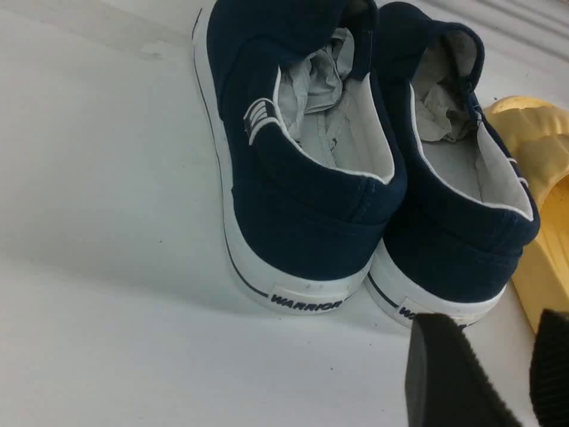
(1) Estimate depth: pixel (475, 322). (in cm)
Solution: It's 25.9cm away.
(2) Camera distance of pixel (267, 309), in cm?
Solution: Somewhere near 22.8cm.
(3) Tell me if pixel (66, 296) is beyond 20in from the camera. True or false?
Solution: False
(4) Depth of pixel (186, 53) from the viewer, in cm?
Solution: Roughly 33.8cm from the viewpoint.
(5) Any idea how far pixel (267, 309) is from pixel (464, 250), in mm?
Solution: My estimate is 85mm.
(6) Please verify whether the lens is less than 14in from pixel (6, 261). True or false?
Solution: True
